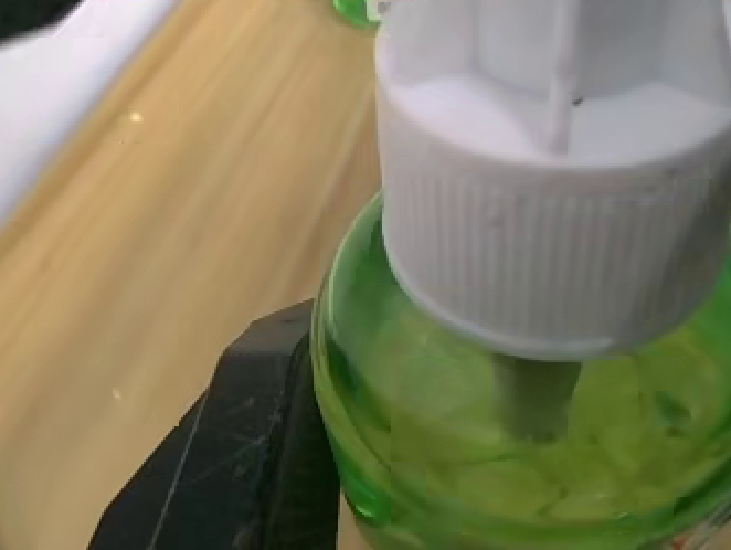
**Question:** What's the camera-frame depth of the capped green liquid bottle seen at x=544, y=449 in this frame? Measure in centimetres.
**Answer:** Around 6.4 cm.

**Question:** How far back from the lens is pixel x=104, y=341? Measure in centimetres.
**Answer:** Estimated at 25.3 cm.

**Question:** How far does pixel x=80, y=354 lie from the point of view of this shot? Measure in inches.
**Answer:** Somewhere near 9.9 in.

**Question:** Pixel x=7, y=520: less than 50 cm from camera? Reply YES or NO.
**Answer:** YES.

